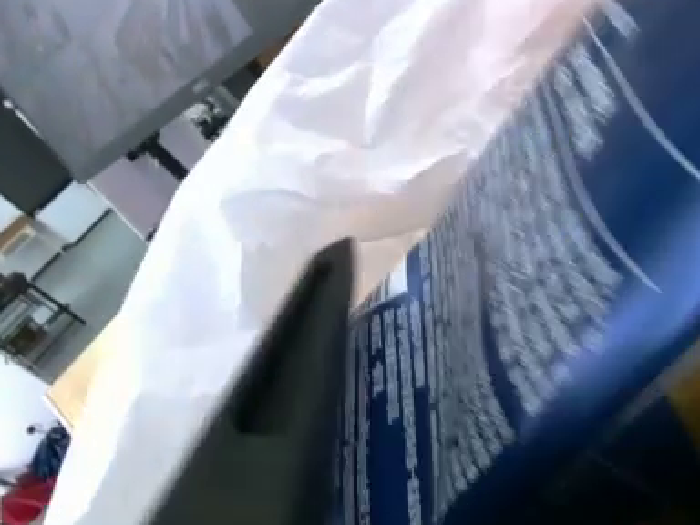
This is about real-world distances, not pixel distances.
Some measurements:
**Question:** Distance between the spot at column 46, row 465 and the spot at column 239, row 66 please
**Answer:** 264.7 centimeters

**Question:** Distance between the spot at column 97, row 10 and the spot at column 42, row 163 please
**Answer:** 280.5 centimeters

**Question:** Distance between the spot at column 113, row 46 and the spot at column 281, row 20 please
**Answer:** 16.9 centimeters

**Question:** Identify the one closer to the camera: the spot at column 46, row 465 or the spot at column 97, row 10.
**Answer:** the spot at column 97, row 10

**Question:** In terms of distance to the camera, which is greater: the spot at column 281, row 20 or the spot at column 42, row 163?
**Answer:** the spot at column 42, row 163

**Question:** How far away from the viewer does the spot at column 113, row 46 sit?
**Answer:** 54.1 centimeters

